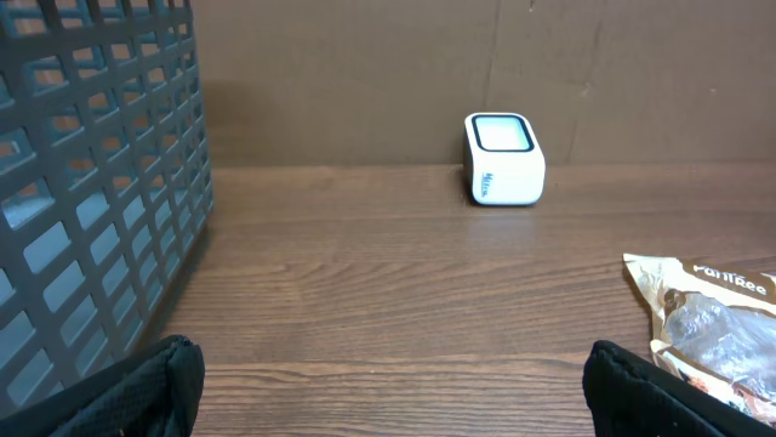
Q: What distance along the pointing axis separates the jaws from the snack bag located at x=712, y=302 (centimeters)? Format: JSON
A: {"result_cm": 16.4}
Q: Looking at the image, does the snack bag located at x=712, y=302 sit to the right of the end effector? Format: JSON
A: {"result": true}
